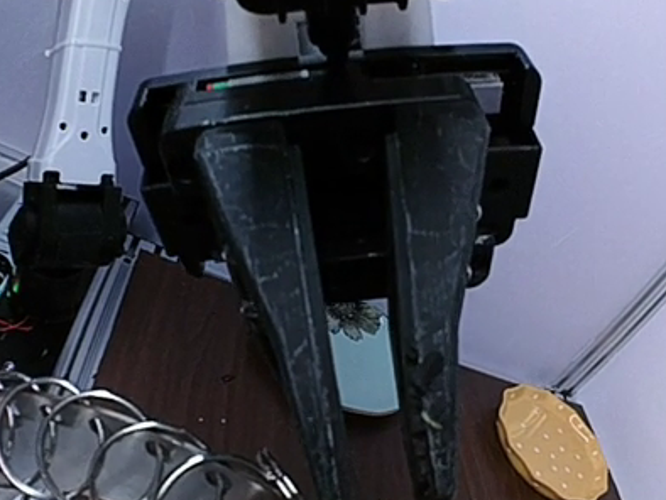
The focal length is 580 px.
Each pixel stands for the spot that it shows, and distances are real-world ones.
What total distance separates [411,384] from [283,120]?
5.8 centimetres

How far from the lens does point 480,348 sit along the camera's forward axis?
85.0 cm

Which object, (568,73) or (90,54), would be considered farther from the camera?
(568,73)

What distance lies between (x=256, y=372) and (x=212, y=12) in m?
0.38

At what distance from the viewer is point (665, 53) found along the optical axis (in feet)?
1.92

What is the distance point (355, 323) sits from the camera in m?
0.69

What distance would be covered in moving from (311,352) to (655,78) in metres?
0.68

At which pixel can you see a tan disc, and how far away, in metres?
[551,445], 0.696 metres

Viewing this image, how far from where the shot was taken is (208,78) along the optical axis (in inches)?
5.10

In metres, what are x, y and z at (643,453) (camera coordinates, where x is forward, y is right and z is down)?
(0.702, 0.441, 0.291)

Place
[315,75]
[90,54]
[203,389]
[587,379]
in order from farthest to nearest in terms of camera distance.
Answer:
[587,379]
[203,389]
[90,54]
[315,75]

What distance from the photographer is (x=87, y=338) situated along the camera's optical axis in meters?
0.49

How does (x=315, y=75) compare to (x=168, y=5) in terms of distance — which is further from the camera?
(x=168, y=5)

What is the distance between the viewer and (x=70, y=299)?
18.70 inches

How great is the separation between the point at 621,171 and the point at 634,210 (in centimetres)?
7.2

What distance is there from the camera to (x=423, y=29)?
131 millimetres

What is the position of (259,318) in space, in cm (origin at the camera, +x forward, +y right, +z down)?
(10.3, -1.3, 1.2)

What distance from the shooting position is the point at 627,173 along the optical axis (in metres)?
0.68
